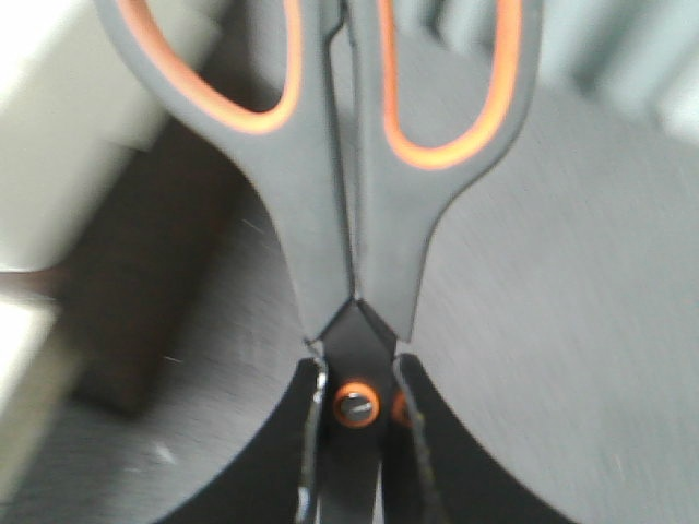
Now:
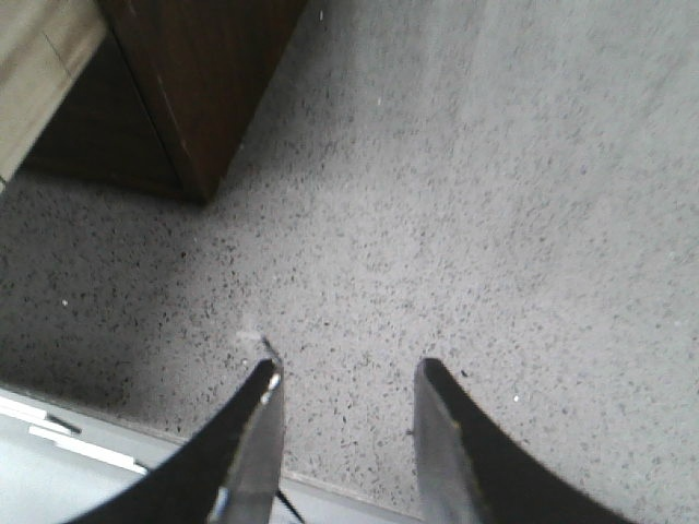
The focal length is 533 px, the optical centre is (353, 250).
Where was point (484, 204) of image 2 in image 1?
hidden
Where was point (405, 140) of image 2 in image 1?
hidden
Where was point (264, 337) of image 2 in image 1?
out of view
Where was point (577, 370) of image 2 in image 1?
out of view
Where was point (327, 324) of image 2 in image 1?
out of view
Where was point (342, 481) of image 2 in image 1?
out of view
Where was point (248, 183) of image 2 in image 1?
[167, 399]
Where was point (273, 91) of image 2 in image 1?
[200, 302]
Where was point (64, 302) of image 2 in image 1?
out of view
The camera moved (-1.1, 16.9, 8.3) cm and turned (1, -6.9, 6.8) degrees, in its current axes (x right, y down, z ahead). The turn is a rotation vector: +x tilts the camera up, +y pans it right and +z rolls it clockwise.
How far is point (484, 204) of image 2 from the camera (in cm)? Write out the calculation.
Same point in image 1: hidden, so can't triangulate
Depth by eye ≈ 31.4 cm
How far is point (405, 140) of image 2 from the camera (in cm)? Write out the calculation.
Same point in image 1: hidden, so can't triangulate
Depth by eye ≈ 34.1 cm
